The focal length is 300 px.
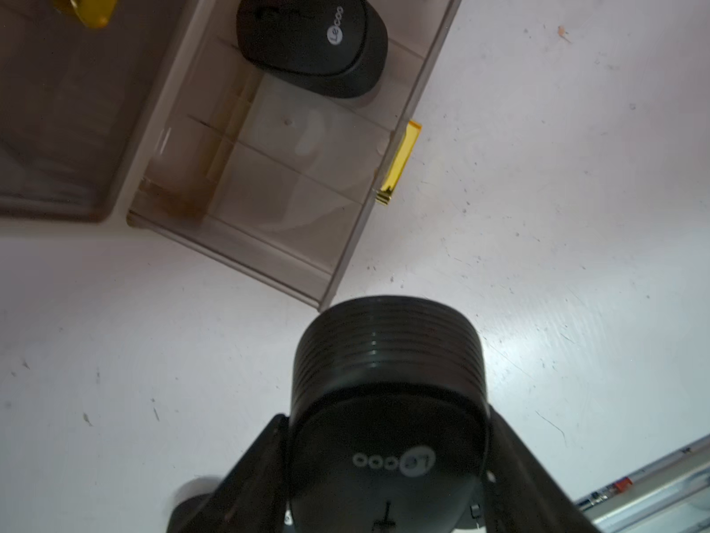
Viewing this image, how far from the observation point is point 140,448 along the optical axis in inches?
10.42

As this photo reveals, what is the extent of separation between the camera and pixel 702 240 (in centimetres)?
20.9

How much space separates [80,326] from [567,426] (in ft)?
1.316

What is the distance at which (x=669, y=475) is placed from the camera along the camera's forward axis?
22.1cm

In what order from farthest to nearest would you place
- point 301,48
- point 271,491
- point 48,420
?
point 48,420
point 301,48
point 271,491

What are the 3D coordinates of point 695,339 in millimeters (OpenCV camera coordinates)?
(272, 54, 214)

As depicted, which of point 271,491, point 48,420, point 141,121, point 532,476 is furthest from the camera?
point 48,420

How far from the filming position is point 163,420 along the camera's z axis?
0.261 m

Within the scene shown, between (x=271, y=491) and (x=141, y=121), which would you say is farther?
(x=141, y=121)

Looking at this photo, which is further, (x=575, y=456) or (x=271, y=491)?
(x=575, y=456)

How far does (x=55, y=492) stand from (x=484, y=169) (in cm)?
43.2

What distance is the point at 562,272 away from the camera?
221 mm

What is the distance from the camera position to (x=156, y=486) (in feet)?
0.872

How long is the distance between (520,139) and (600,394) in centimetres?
20.1

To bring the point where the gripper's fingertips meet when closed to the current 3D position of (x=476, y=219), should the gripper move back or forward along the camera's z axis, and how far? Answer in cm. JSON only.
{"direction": "forward", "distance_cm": 13.0}

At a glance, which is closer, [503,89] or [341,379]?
[341,379]

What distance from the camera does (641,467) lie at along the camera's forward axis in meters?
0.224

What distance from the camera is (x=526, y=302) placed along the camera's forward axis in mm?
225

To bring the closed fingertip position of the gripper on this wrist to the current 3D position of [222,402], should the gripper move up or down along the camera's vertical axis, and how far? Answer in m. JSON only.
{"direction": "down", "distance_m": 0.054}

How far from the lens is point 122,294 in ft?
0.841

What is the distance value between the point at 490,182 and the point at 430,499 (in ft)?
0.668

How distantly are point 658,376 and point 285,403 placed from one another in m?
0.302

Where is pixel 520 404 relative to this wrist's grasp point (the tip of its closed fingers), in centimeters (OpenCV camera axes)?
(12.6, 5.5, 13.5)

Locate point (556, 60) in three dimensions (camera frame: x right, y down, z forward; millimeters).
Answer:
(155, -147, 212)

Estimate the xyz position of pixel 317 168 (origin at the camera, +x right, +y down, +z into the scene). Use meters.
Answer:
(-0.027, -0.070, 0.231)

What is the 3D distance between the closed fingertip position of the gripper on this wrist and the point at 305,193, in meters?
0.178

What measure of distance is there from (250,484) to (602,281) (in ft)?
0.876
